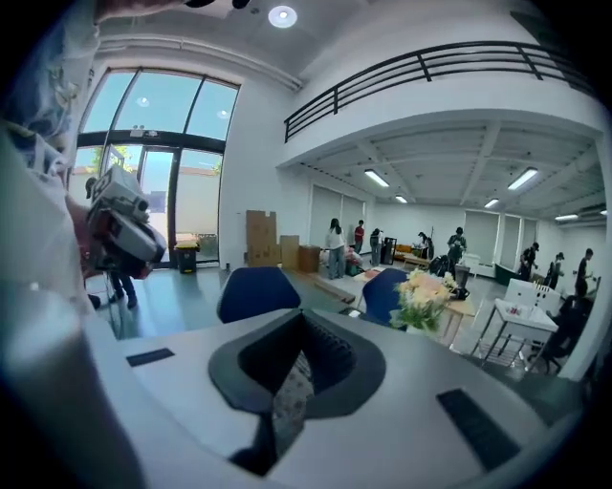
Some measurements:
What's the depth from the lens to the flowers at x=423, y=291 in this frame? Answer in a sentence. In this image, the depth of the flowers at x=423, y=291 is roughly 0.9 feet.
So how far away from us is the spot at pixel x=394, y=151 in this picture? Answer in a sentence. Looking through the camera, the spot at pixel x=394, y=151 is about 7.3 feet away.
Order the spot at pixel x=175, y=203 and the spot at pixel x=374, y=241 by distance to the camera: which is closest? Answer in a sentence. Comparing the spot at pixel x=175, y=203 and the spot at pixel x=374, y=241, the smaller distance from the camera belongs to the spot at pixel x=175, y=203.
